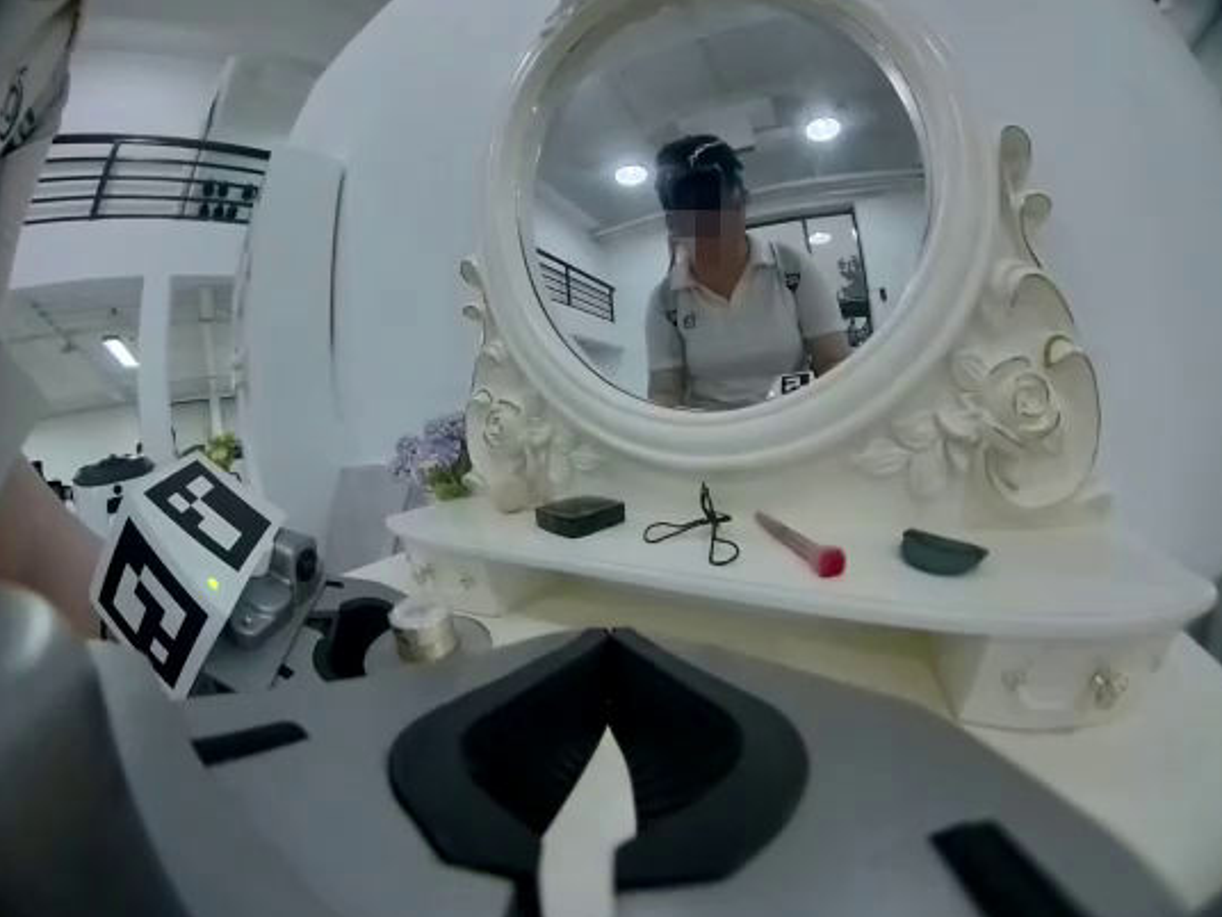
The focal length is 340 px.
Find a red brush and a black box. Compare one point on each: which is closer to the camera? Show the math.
Red brush: pixel (824, 560), depth ≈ 17.4 cm
Black box: pixel (582, 514), depth ≈ 28.7 cm
Compare the depths: 17.4 < 28.7
Closer: red brush
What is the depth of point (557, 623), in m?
0.299
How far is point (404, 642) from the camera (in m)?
0.142
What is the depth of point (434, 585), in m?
0.351
